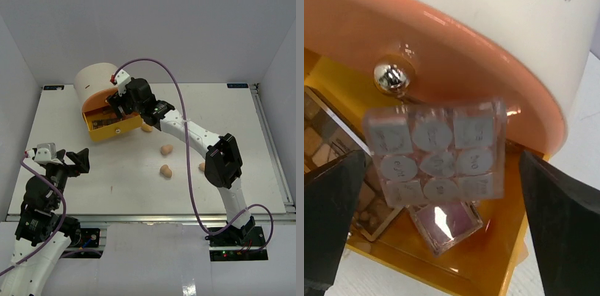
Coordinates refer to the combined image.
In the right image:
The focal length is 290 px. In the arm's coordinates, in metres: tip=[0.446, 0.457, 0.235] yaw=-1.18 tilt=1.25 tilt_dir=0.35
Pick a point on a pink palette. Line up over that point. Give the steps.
Pink palette: pixel (446, 222)
Going straight down, the gripper lands at: (441, 159)
Error right in the picture ≈ 0.012 m
Error up in the picture ≈ -0.028 m
Picture right, in the arm's axes = (cos(yaw), sin(yaw)) = (cos(-1.18), sin(-1.18)) = (0.381, -0.925)
Picture up, in the arm's axes = (-sin(yaw), cos(yaw)) = (0.925, 0.381)
Move = error right × picture right + error up × picture up = 0.012 × (0.381, -0.925) + (-0.028) × (0.925, 0.381) = (-0.021, -0.022) m
Goal = tip + move = (0.446, 0.457) + (-0.021, -0.022) = (0.425, 0.435) m
Length of the move = √((-0.021)² + (-0.022)²) = 0.030 m
Lined up to begin with (within 0.02 m)? 0.030 ≥ 0.02, so no
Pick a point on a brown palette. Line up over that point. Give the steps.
Brown palette: pixel (314, 137)
Going straight down, the gripper lands at: (441, 159)
Error right in the picture ≈ -0.095 m
Error up in the picture ≈ 0.034 m
Picture right, in the arm's axes = (cos(yaw), sin(yaw)) = (cos(-1.18), sin(-1.18)) = (0.381, -0.925)
Picture up, in the arm's axes = (-sin(yaw), cos(yaw)) = (0.925, 0.381)
Move = error right × picture right + error up × picture up = -0.095 × (0.381, -0.925) + 0.034 × (0.925, 0.381) = (-0.005, 0.101) m
Goal = tip + move = (0.446, 0.457) + (-0.005, 0.101) = (0.441, 0.558) m
Length of the move = √((-0.005)² + 0.101²) = 0.101 m
Lined up to begin with (within 0.02 m)? 0.101 ≥ 0.02, so no
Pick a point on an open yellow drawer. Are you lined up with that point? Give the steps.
Open yellow drawer: pixel (461, 270)
Going straight down, the gripper lands at: (441, 159)
Error right in the picture ≈ 0.026 m
Error up in the picture ≈ -0.064 m
Picture right, in the arm's axes = (cos(yaw), sin(yaw)) = (cos(-1.18), sin(-1.18)) = (0.381, -0.925)
Picture up, in the arm's axes = (-sin(yaw), cos(yaw)) = (0.925, 0.381)
Move = error right × picture right + error up × picture up = 0.026 × (0.381, -0.925) + (-0.064) × (0.925, 0.381) = (-0.049, -0.048) m
Goal = tip + move = (0.446, 0.457) + (-0.049, -0.048) = (0.397, 0.409) m
Length of the move = √((-0.049)² + (-0.048)²) = 0.069 m
Lined up (within 0.02 m)? 0.069 ≥ 0.02, so no
